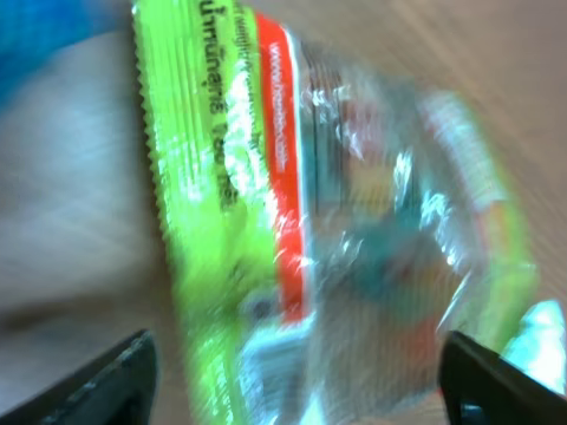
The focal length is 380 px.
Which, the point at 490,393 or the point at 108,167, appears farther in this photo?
the point at 108,167

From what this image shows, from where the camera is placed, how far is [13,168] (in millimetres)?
102

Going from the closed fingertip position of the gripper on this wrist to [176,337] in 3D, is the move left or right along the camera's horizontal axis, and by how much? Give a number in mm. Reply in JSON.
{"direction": "left", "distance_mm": 41}

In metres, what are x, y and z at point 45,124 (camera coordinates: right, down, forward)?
(-0.064, -0.024, 0.104)

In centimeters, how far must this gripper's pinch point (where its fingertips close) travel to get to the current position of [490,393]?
4.3

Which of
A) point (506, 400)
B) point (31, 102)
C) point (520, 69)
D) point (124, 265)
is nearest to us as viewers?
point (506, 400)

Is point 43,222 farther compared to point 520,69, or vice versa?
point 520,69

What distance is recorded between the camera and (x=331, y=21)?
0.16m

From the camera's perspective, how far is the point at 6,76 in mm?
94

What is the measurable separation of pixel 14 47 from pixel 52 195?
0.04 meters

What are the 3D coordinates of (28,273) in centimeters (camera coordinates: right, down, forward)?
(-7.0, 1.7, 10.7)

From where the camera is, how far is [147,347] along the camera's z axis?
3.52 inches

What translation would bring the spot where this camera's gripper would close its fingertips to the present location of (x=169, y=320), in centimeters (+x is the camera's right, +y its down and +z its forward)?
(-4.3, 0.3, 3.9)

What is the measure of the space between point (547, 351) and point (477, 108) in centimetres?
20.1

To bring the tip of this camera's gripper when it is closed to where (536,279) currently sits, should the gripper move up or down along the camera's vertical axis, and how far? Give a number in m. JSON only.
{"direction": "down", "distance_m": 0.028}

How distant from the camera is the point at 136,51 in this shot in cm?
11.5

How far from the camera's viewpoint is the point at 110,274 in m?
0.12

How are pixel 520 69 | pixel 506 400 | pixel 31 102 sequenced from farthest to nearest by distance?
pixel 520 69 > pixel 31 102 > pixel 506 400

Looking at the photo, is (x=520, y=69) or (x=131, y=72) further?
(x=520, y=69)

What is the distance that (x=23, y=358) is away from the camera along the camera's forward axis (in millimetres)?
109

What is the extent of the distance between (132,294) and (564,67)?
1.263ft

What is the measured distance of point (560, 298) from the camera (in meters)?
0.40

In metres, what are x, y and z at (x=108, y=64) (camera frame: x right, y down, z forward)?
(-0.050, -0.043, 0.111)

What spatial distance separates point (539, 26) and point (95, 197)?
1.087 feet

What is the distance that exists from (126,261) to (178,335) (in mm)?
34

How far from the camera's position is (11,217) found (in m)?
0.10
